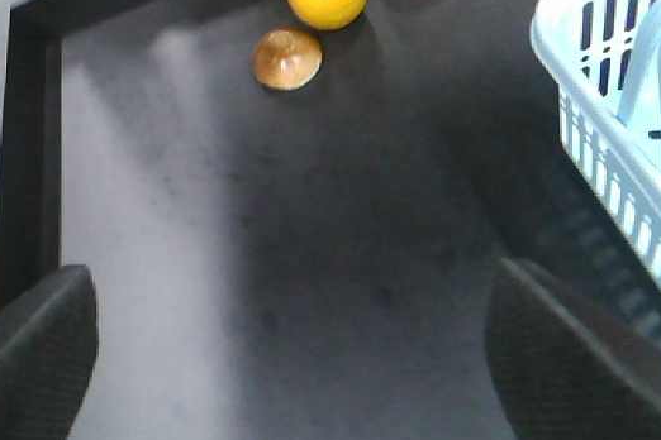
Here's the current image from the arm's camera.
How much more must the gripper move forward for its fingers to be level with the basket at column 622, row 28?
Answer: Approx. 331 millimetres.
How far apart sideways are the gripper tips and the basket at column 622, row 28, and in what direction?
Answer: Right: 230 millimetres.
